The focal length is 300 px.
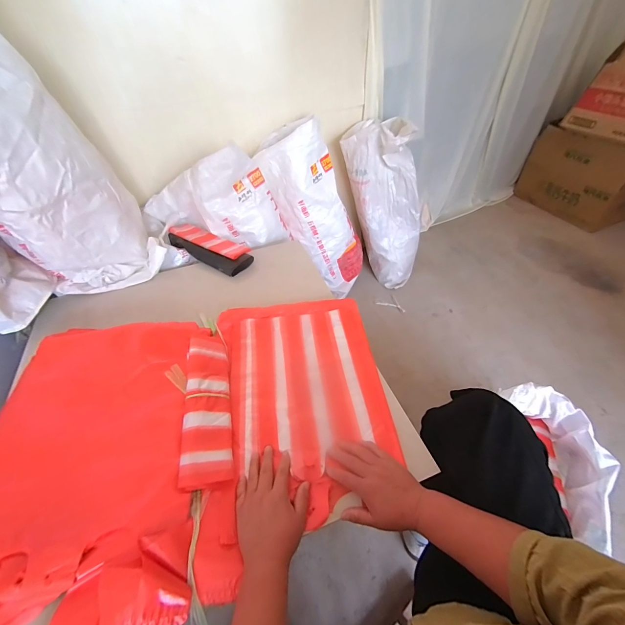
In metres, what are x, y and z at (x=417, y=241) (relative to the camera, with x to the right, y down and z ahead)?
(0.476, -0.320, 1.357)

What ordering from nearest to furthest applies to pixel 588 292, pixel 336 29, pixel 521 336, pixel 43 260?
1. pixel 43 260
2. pixel 336 29
3. pixel 521 336
4. pixel 588 292

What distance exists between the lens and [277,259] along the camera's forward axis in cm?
92.8

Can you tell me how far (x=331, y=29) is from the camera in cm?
101.6

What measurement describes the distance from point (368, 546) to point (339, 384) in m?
0.502

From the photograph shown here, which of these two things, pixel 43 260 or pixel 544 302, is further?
pixel 544 302

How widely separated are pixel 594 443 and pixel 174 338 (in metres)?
0.973

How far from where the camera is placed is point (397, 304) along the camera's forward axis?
137.9 cm

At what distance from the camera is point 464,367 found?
1.196 meters

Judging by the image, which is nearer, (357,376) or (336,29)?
(357,376)

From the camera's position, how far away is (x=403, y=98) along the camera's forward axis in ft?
4.010

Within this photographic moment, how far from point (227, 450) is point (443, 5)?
1.752 metres

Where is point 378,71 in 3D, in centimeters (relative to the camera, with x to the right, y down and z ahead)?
(24.6, -89.4, 111.2)

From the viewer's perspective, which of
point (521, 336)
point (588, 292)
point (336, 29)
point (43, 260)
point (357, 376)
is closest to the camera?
point (357, 376)

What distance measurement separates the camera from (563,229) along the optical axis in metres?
1.623

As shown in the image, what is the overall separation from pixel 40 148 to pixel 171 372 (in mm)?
538

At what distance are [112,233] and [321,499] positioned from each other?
826 mm

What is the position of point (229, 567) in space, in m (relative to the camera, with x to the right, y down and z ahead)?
(-0.123, 0.377, 0.444)

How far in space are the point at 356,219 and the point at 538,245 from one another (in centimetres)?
97.4

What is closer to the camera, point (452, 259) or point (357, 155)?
point (357, 155)

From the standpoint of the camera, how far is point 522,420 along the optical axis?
20.45 inches

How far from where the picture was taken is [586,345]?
1.165 m

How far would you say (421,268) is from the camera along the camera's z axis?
1479 millimetres
